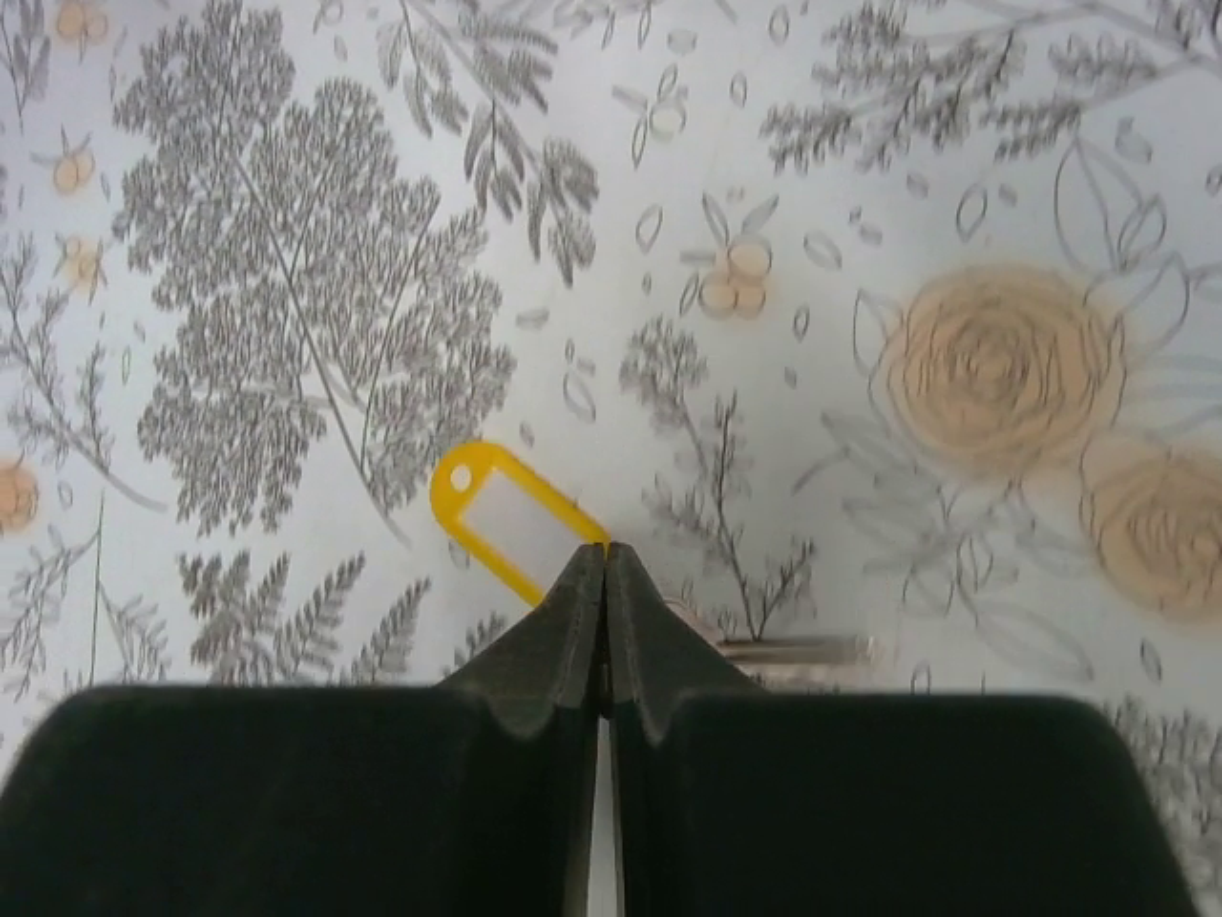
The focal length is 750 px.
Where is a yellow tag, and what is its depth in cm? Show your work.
Pixel: (520, 526)
Edge pixels: (476, 556), (543, 479)
Size in pixels = sqrt((543 - 476)^2 + (556 - 479)^2) = 102 px
True size: about 2.2 cm
Distance = focal length * true size / size in pixels = 750 * 2.2 / 102 = 16.2 cm
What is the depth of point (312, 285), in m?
0.183
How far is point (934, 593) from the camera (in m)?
0.137
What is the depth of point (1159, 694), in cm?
12.5
